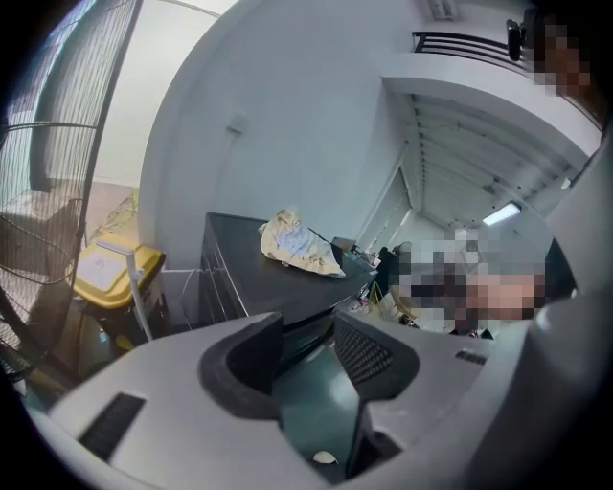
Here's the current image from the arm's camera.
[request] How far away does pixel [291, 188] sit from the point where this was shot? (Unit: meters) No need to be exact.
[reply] 0.95 m
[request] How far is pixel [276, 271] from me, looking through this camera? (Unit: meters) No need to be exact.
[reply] 0.36 m
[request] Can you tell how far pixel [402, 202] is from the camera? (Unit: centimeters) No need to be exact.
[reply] 343 cm
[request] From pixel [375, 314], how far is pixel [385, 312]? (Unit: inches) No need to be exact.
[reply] 14 in
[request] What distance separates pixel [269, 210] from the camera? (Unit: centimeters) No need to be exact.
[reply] 94 cm
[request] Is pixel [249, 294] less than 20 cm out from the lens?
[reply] No
